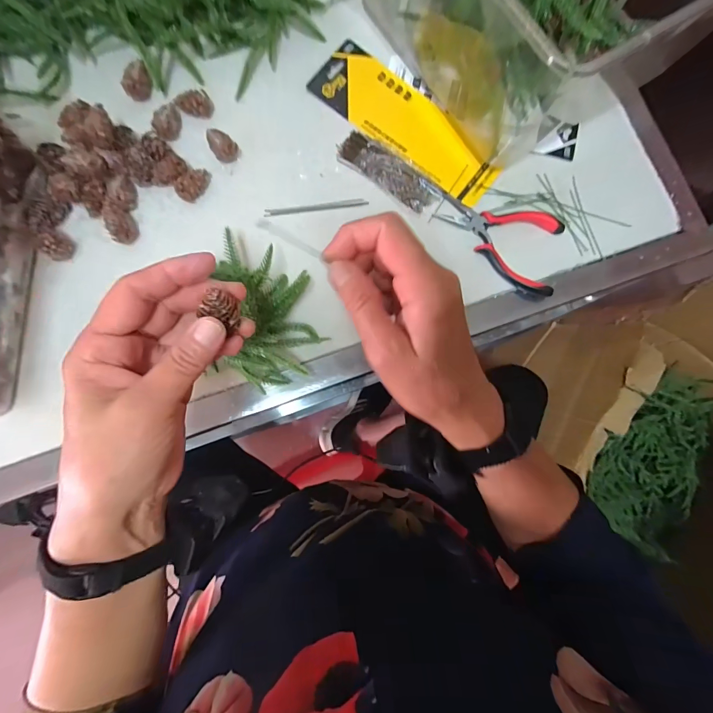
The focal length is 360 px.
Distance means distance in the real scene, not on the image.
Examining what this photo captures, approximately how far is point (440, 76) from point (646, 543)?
1218 mm

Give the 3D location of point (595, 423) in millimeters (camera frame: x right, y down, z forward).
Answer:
(433, 120, 658)

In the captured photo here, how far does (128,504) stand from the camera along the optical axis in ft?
0.594

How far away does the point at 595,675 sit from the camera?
20.3 cm

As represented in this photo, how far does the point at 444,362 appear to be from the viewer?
0.192 meters

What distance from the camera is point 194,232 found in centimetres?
36.3

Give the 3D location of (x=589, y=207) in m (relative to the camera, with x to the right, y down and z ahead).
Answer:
(0.251, -0.160, 0.391)

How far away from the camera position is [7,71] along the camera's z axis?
0.372 meters

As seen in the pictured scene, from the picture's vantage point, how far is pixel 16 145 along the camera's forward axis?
31.5 cm

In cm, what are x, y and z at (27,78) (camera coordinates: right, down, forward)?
(-34.3, -29.0, 37.9)

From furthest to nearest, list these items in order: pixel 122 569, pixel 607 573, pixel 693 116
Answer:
1. pixel 693 116
2. pixel 607 573
3. pixel 122 569

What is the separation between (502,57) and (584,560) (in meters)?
0.464

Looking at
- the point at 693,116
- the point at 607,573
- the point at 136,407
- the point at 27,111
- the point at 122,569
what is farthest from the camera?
the point at 693,116

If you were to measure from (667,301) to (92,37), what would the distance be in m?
0.946

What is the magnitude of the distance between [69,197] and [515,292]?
0.442m

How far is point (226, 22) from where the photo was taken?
1.267 ft

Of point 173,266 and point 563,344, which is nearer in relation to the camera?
point 173,266

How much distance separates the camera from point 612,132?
402 millimetres

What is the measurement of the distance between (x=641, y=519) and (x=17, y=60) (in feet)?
5.089

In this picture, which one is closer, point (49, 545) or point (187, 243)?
point (49, 545)

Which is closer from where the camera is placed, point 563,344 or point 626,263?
point 626,263

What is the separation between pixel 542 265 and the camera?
0.383 m

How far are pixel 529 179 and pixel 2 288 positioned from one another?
51.4 cm
